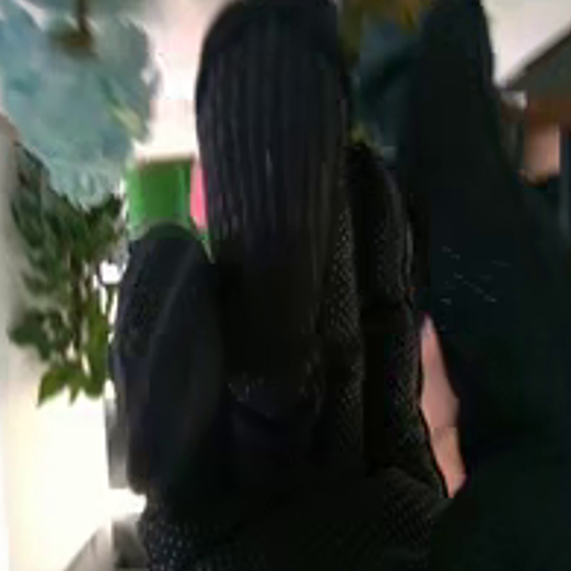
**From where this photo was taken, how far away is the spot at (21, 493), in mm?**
I'd say 2348mm.

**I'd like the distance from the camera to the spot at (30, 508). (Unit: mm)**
2408mm, roughly.

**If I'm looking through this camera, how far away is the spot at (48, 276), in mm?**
2365mm from the camera.

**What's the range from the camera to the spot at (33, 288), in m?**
Somewhere near 2.376m.

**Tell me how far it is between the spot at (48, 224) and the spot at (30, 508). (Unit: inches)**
Best guess: 45.8in.

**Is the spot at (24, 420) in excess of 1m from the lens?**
yes

